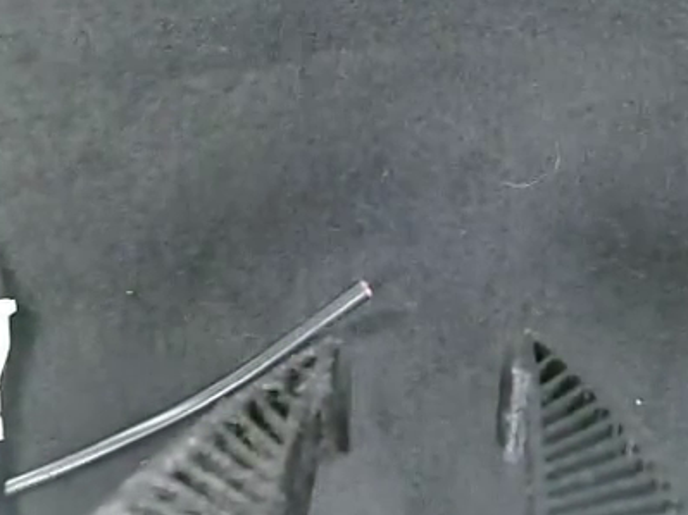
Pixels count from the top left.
What's the depth to the spot at pixel column 157, row 250? A rough figure will do.
22 cm

What's the depth to the spot at pixel column 464, row 174? A rough figure will do.
21 cm

What's the depth to the spot at pixel column 156, row 185? A rough figure will do.
22 cm

What's the depth to the spot at pixel column 326, row 21? A rough figure will do.
21 cm

What's the depth to the spot at pixel column 652, row 121? A rough figure will do.
20 cm

